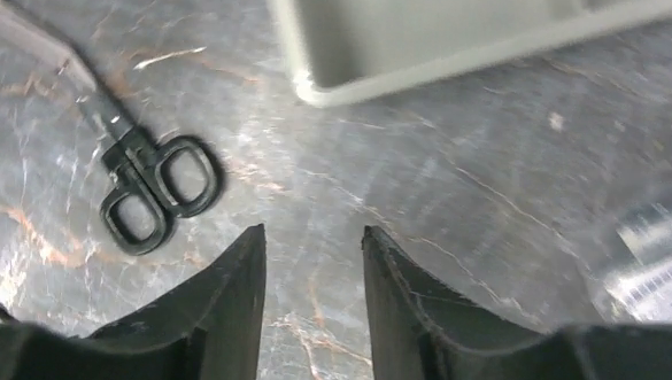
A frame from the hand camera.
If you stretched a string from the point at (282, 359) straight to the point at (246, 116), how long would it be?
approximately 10.6 centimeters
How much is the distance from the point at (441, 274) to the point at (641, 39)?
approximately 10.7 centimeters
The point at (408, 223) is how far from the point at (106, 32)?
approximately 15.4 centimeters
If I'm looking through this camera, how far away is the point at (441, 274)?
approximately 19.4 centimeters
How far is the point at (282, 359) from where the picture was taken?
approximately 21.6 centimeters
